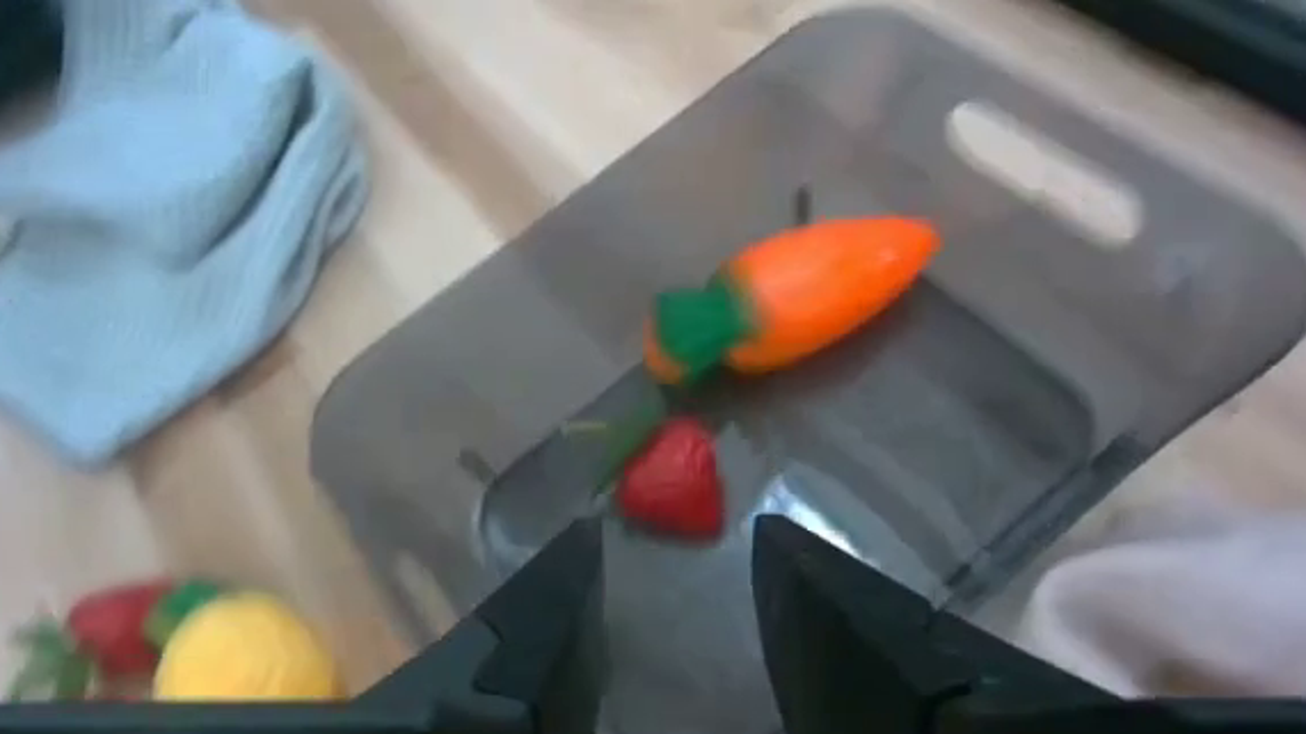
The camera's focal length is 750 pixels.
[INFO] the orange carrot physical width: 3.7 cm
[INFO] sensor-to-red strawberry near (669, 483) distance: 21.8 cm
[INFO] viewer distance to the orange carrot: 22.1 cm
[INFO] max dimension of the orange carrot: 9.7 cm
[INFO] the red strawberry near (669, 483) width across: 3.0 cm
